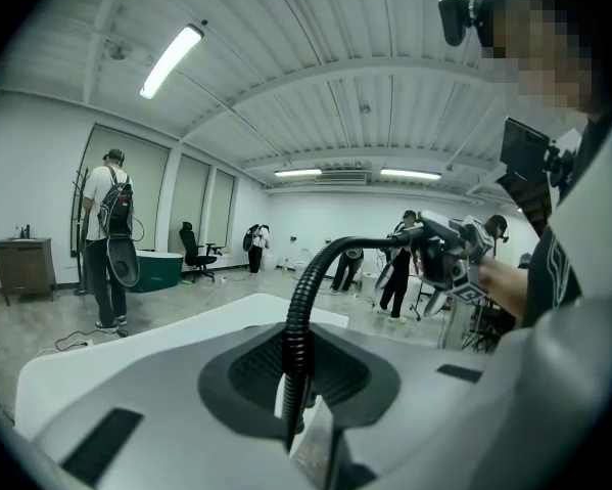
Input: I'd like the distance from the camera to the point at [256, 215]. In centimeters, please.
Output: Its depth is about 442.2 cm.
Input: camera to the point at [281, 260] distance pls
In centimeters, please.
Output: The point at [281, 260] sits about 468.8 cm away.
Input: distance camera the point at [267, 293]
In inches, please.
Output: Somewhere near 101.5 in.
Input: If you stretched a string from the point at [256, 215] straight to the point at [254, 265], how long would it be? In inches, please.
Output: That's roughly 62.4 in.
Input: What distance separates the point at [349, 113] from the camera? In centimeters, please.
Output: About 173.1 cm from the camera.
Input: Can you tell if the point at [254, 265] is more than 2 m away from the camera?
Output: Yes
